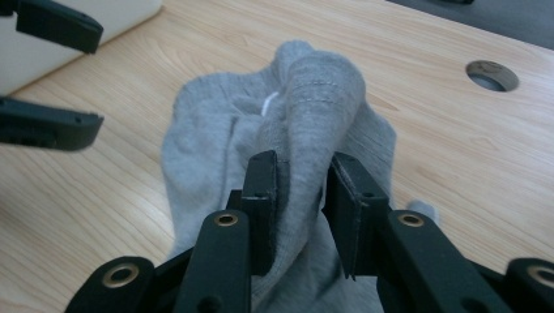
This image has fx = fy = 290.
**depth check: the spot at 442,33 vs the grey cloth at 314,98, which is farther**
The spot at 442,33.

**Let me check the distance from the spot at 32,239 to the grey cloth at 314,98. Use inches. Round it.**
8 in.

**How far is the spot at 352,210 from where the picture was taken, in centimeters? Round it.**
8 cm.

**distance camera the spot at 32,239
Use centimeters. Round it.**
18 cm.

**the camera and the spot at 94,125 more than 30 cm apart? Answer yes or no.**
No.

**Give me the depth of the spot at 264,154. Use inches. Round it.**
4 in.

